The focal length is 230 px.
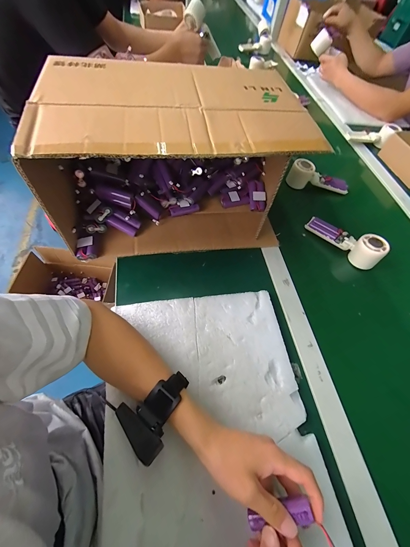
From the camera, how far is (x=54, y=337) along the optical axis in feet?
0.789

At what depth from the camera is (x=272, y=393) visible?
0.339 metres

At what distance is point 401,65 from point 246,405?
1497mm

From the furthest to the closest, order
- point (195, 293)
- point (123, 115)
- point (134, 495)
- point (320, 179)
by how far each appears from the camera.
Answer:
point (320, 179)
point (195, 293)
point (123, 115)
point (134, 495)

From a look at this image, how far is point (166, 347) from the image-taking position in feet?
1.175

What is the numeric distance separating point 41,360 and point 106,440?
143 millimetres

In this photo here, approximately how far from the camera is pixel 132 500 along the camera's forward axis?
0.869 ft

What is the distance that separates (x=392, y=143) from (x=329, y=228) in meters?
0.479

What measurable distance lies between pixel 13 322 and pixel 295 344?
0.392 m

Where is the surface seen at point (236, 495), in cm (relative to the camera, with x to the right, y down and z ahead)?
(3.1, 21.7, 22.0)

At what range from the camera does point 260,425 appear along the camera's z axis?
0.317 metres

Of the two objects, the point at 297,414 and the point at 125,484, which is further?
the point at 297,414

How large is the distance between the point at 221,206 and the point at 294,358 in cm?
35.2

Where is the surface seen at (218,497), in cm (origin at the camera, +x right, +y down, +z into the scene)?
(1.6, 27.2, 27.5)

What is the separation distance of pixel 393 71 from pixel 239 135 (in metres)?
1.260

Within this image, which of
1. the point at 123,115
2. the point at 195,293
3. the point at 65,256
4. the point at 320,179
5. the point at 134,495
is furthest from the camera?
the point at 65,256

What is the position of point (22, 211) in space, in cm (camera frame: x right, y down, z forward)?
(-106.4, -36.4, 131.6)

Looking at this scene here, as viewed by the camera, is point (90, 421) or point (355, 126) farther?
point (355, 126)

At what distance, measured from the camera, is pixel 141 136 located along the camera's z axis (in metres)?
0.293

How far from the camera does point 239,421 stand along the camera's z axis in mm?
319

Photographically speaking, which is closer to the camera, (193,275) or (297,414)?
(297,414)

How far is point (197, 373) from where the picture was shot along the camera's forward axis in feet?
1.124

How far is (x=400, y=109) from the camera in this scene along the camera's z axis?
82.0cm
